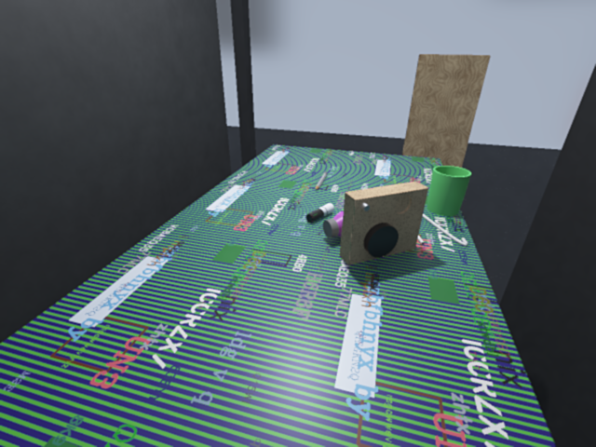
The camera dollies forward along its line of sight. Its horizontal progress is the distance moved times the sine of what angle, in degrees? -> around 62 degrees
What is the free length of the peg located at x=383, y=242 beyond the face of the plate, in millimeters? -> around 12 millimetres
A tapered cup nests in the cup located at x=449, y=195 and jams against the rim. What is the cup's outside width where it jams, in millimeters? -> around 61 millimetres
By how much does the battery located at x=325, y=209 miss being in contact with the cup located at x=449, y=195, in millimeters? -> around 194 millimetres
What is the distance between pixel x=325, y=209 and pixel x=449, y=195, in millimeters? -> around 236 millimetres
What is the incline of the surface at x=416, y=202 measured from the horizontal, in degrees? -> around 90 degrees
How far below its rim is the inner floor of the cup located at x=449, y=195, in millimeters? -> around 77 millimetres
